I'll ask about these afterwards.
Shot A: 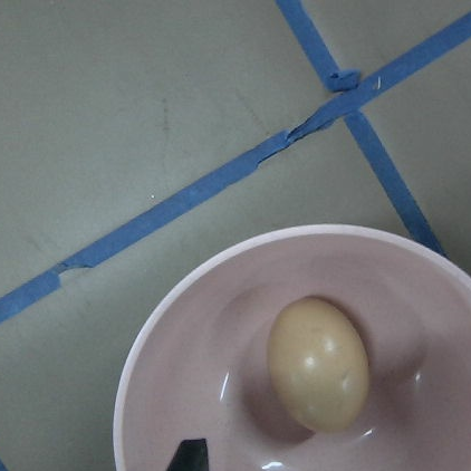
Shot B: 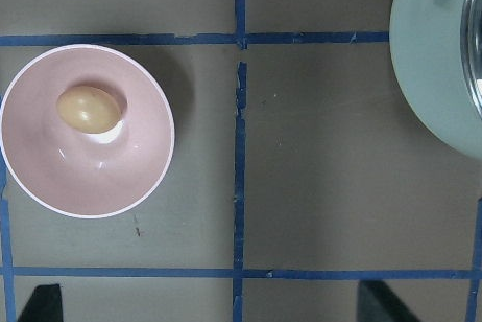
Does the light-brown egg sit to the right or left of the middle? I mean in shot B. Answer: left
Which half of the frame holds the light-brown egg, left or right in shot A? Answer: right
